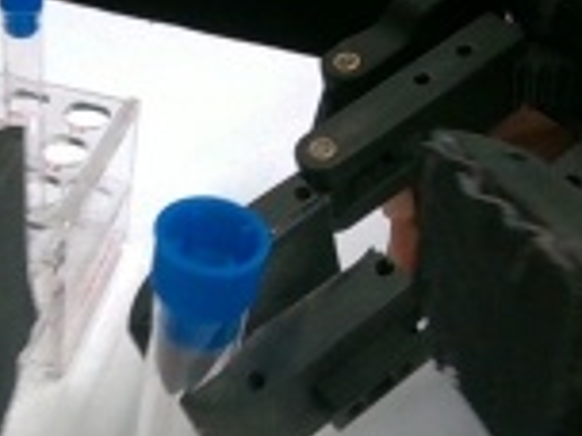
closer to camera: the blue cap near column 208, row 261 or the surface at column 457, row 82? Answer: the blue cap near column 208, row 261
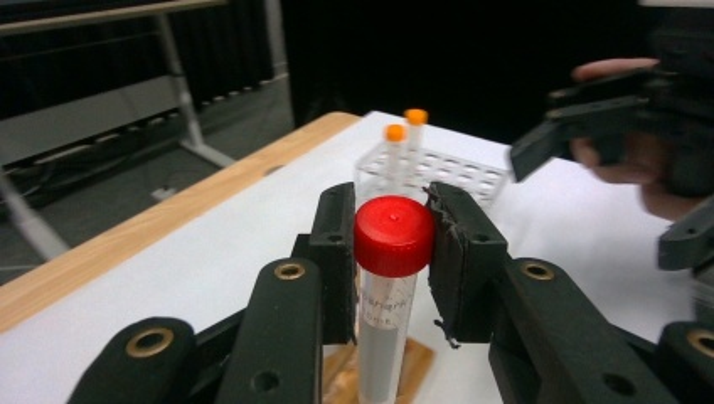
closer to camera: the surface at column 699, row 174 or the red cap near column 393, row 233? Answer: the red cap near column 393, row 233
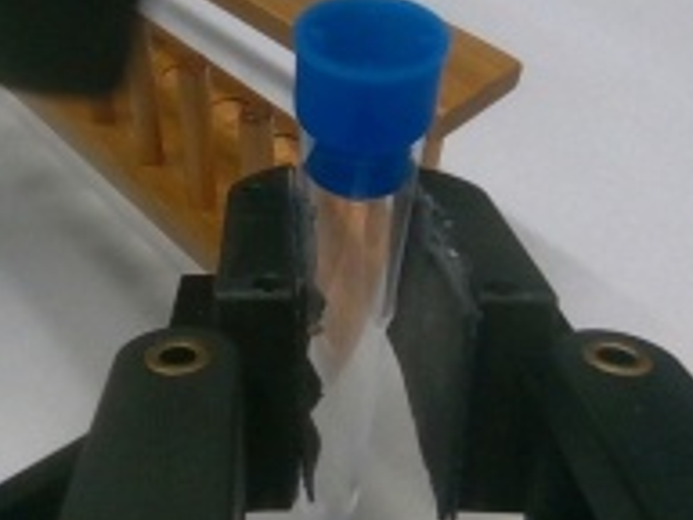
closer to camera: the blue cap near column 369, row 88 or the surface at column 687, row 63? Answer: the blue cap near column 369, row 88
